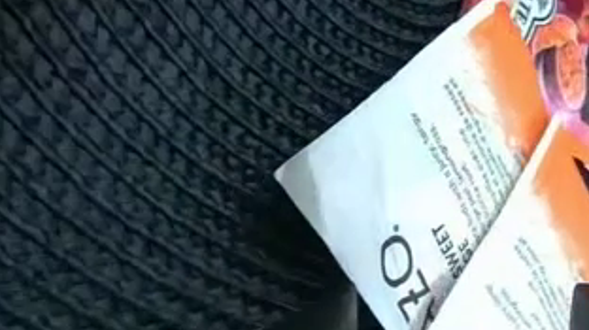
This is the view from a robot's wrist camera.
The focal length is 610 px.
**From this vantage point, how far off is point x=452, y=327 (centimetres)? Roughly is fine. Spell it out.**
twelve centimetres

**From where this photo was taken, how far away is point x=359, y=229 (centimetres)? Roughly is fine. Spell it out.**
eleven centimetres

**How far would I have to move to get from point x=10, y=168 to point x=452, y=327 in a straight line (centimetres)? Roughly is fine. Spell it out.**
eight centimetres

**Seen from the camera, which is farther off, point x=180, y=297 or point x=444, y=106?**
point x=444, y=106

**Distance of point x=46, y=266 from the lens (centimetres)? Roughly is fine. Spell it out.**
nine centimetres

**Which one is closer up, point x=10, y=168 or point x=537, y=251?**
point x=10, y=168

